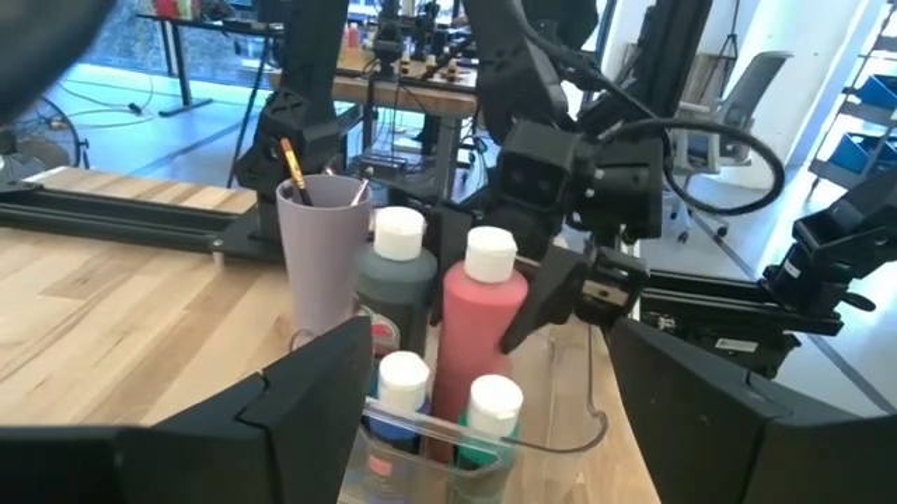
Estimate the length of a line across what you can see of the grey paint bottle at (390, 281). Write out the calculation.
Real size ≈ 4.3 cm
Endpoints: (356, 280), (431, 283)
Size in the image = √((431 − 356)² + (283 − 280)²) = 75 px
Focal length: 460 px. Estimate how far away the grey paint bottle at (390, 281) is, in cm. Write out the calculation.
Distance = focal length × real size / size in the image = 460 × 4.3 / 75 = 26.4 cm
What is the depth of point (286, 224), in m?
0.355
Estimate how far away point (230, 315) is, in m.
0.421
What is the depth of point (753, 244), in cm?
288.6
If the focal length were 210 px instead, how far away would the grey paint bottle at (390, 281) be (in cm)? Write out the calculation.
Distance = focal length × real size / size in the image = 210 × 4.3 / 75 = 12.0 cm
